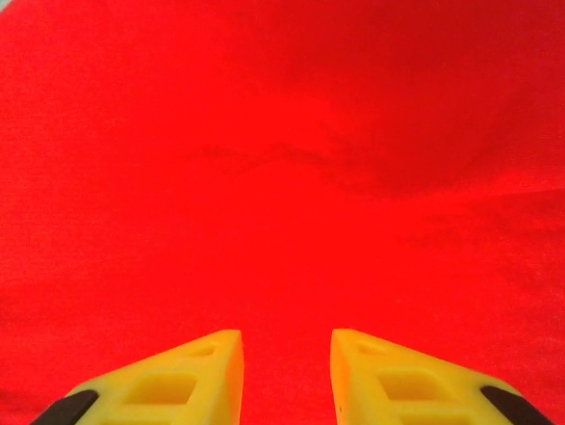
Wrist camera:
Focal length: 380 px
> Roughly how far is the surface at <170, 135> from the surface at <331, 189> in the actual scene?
approximately 6.7 cm
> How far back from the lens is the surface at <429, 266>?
approximately 14.8 cm
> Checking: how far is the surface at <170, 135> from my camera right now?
approximately 15.0 cm
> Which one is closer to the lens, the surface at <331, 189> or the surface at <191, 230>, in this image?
the surface at <331, 189>
